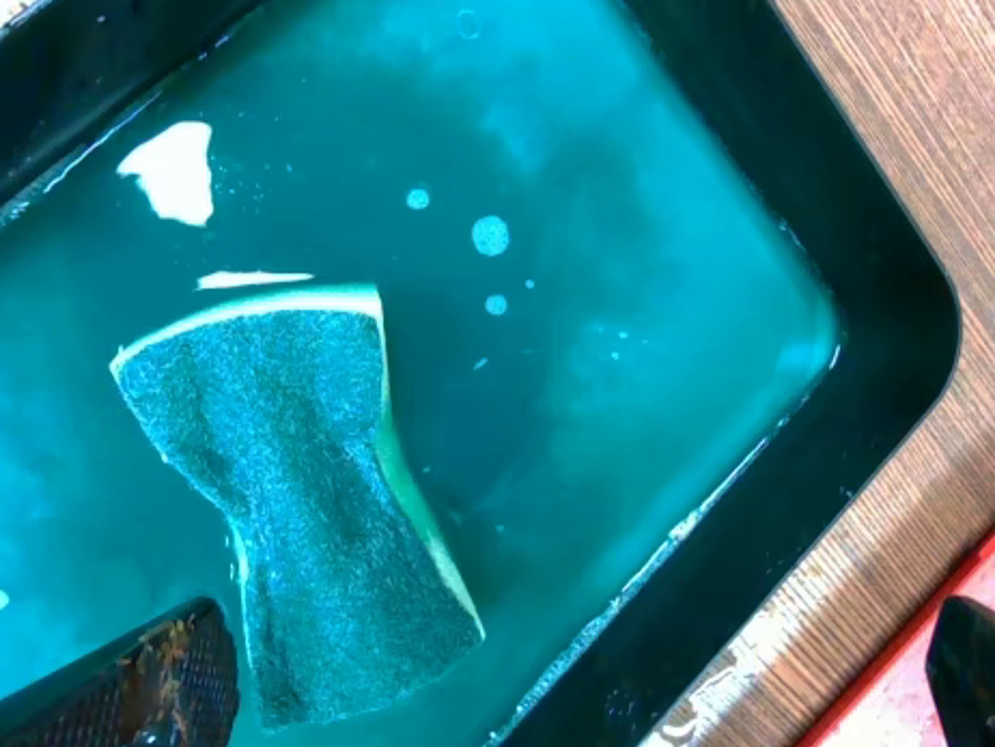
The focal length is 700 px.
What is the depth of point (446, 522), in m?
0.184
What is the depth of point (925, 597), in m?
0.246
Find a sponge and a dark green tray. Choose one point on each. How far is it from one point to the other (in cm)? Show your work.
Sponge: pixel (253, 384), depth ≈ 14.2 cm
Dark green tray: pixel (44, 87), depth ≈ 13.0 cm
Gap in the image plane ≈ 6.5 cm
Depth gap = 14.2 − 13.0 = 1.2 cm
Straight-line distance = √(gap in the image plane² + depth gap²) = √(6.5² + 1.2²) = 6.6 cm
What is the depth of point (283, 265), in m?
0.165
